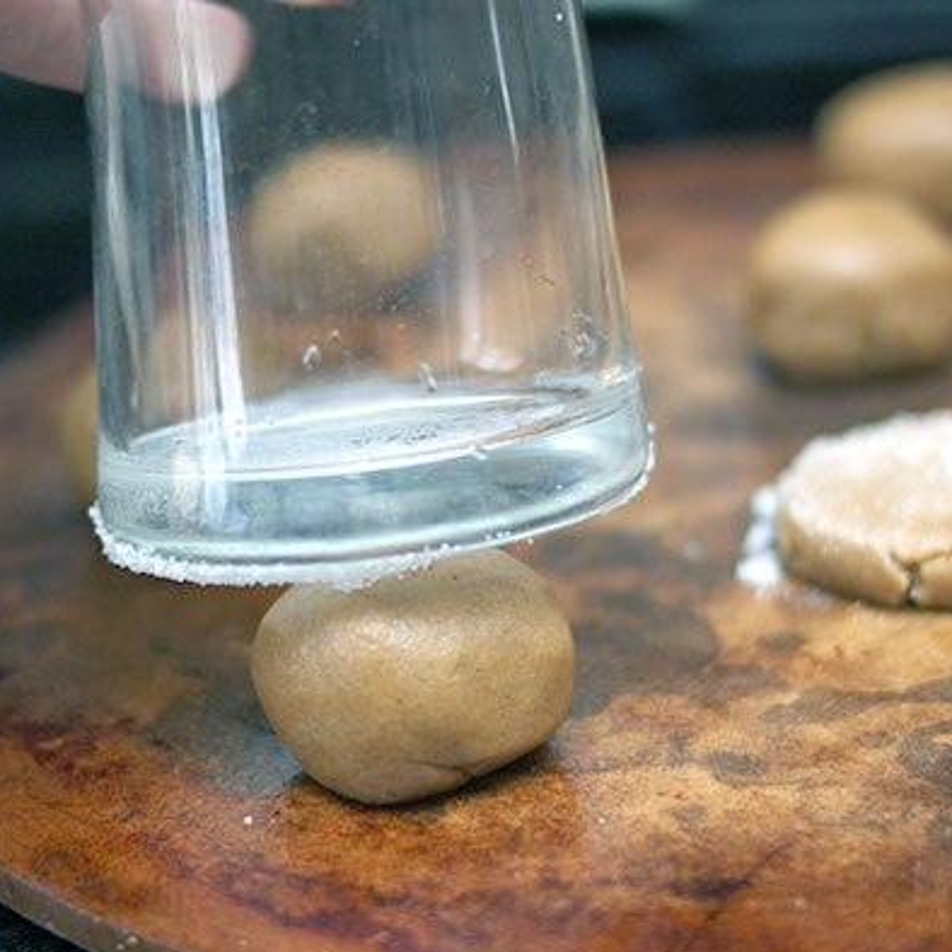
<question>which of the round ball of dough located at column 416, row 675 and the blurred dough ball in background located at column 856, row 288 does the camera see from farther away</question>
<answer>The blurred dough ball in background.</answer>
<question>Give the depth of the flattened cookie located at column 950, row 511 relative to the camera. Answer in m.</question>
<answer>Around 0.355 m.</answer>
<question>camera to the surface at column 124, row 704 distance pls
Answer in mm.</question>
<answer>Around 340 mm.</answer>
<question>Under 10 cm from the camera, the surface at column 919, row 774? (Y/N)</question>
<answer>N.</answer>
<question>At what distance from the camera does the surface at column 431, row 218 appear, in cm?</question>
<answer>Around 30.8 cm.</answer>
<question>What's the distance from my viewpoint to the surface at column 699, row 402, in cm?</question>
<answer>Around 42.4 cm.</answer>
